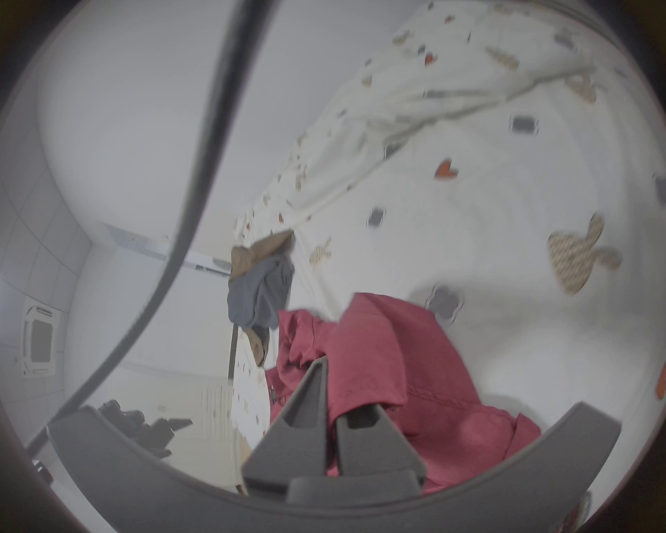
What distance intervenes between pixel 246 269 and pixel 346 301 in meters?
0.392

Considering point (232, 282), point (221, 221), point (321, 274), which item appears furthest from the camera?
point (221, 221)

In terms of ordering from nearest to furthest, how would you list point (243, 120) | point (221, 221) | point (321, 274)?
point (321, 274)
point (243, 120)
point (221, 221)

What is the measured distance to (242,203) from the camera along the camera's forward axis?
1199 millimetres

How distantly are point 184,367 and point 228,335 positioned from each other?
0.901 m

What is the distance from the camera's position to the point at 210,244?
5.639 ft

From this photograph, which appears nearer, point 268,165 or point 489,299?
point 489,299

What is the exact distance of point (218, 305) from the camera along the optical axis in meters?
2.740

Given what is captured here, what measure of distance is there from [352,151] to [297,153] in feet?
1.663

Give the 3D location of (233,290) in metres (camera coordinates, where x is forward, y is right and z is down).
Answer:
(0.577, -0.346, 0.084)

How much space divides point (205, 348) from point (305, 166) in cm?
314.8

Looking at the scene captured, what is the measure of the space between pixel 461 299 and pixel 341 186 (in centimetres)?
38.1

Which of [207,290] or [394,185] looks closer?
[394,185]

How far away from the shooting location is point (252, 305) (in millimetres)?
514

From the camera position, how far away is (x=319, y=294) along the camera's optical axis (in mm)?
401

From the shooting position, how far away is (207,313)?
2.591m

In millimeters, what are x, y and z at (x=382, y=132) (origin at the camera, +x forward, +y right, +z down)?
(300, 100, -267)

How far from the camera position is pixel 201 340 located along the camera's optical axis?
2.368 m

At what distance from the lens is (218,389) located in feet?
6.619

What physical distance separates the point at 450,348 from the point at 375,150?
378 millimetres

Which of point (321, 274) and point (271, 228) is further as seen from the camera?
point (271, 228)

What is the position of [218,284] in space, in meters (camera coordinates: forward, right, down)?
(2.873, -2.049, 0.312)

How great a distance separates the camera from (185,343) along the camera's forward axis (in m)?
2.207
